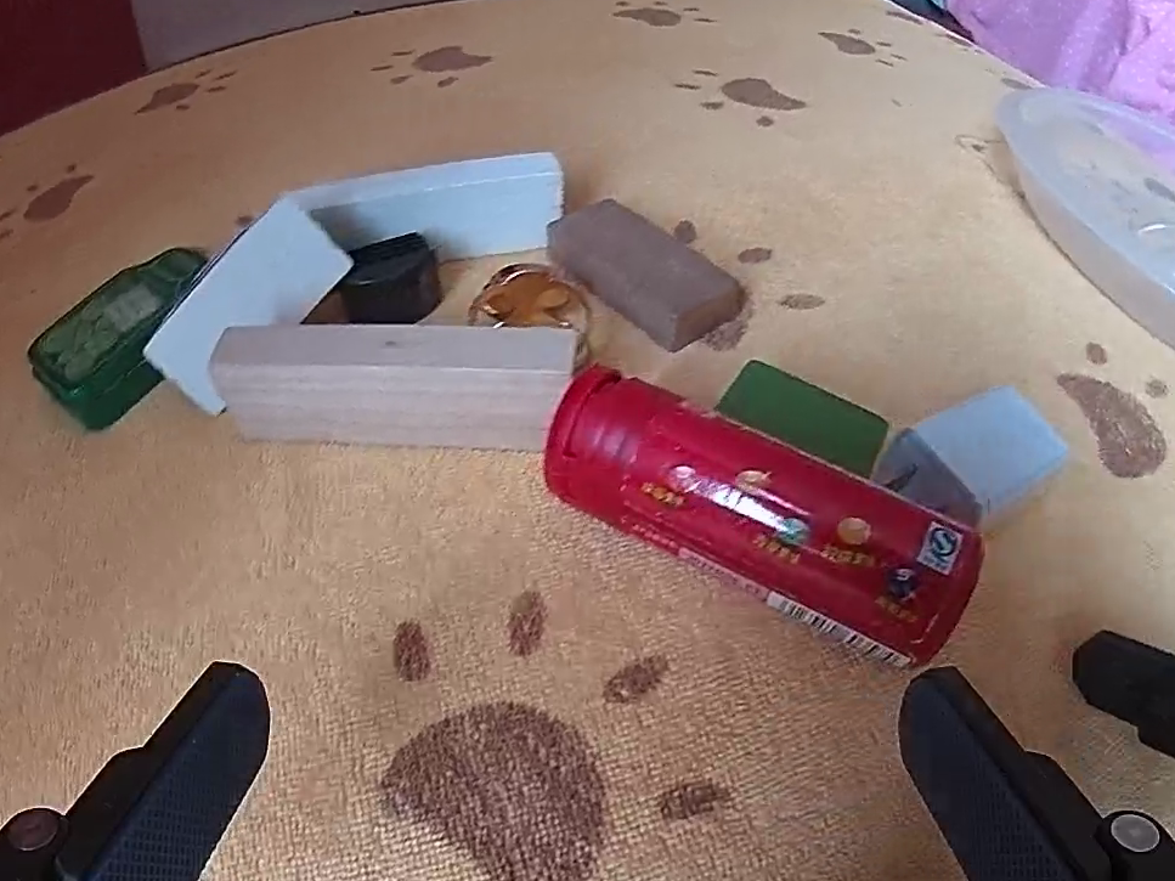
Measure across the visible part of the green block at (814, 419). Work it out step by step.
Real span ≈ 3.9 cm
Edge pixels: (732, 383), (879, 449)
Span in the image = √((879 − 732)² + (449 − 383)²) = 161 px
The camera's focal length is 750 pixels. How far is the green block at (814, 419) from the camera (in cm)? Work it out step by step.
Distance = focal length × real span / span in the image = 750 × 3.9 / 161 = 18.2 cm
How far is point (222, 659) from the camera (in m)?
0.15
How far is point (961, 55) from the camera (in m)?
0.43
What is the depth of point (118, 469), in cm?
18.1
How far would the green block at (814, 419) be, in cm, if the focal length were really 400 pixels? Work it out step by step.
Distance = focal length × real span / span in the image = 400 × 3.9 / 161 = 9.7 cm
